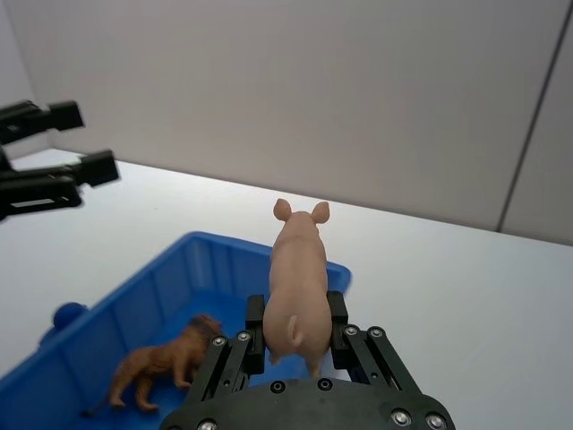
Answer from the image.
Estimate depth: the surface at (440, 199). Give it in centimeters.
52.0 cm
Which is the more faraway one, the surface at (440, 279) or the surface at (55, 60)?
the surface at (55, 60)
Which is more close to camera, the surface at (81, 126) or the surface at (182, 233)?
the surface at (81, 126)
